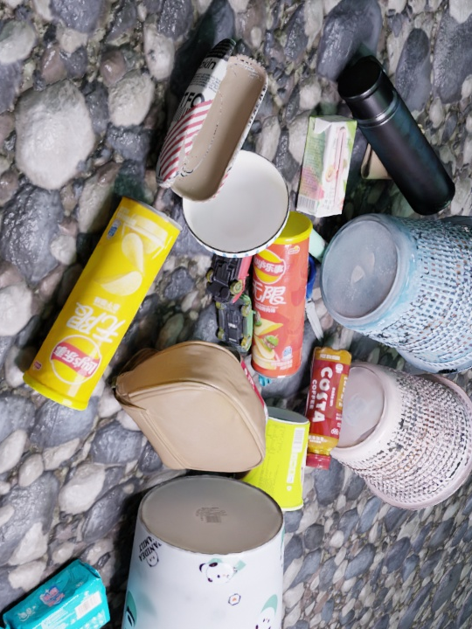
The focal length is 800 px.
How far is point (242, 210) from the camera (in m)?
0.851
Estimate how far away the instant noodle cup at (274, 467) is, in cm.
113.2
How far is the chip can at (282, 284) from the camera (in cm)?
101.2
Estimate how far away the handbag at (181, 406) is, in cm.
94.4
